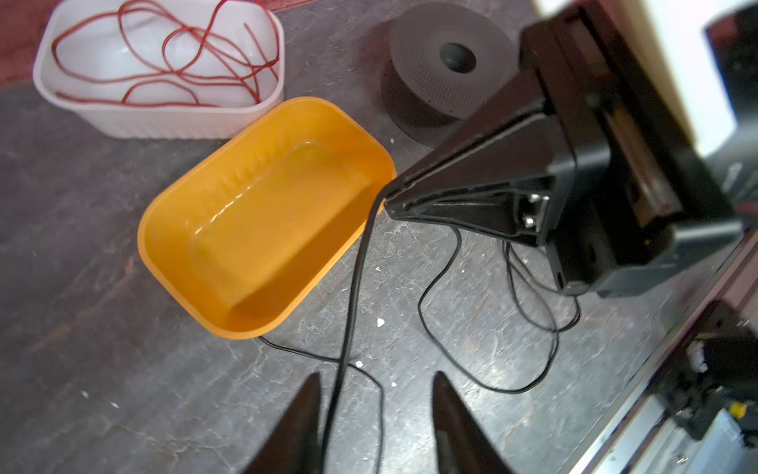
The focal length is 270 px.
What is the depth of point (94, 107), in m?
0.27
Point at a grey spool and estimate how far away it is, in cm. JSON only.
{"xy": [451, 64], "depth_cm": 39.1}
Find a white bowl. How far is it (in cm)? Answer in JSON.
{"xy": [93, 53], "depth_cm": 32.0}
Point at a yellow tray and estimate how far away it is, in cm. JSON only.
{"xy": [248, 229], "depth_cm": 31.8}
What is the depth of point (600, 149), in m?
0.08
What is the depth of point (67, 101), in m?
0.27
